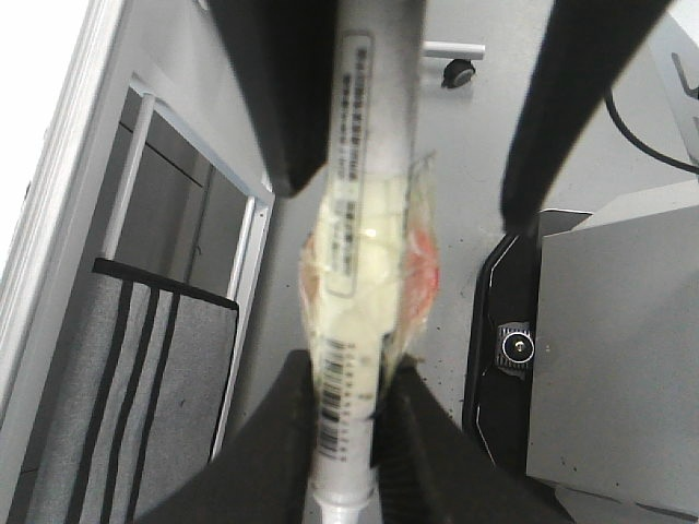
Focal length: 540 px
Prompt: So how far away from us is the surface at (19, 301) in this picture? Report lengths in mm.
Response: About 286 mm from the camera.

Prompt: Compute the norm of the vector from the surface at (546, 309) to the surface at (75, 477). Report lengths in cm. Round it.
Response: Close to 67 cm.

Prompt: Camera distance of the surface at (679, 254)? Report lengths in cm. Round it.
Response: The depth is 55 cm.

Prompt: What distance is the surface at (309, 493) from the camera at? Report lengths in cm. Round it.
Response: I'd estimate 11 cm.

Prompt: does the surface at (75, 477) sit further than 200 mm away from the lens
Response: yes

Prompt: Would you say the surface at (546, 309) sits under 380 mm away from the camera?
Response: no

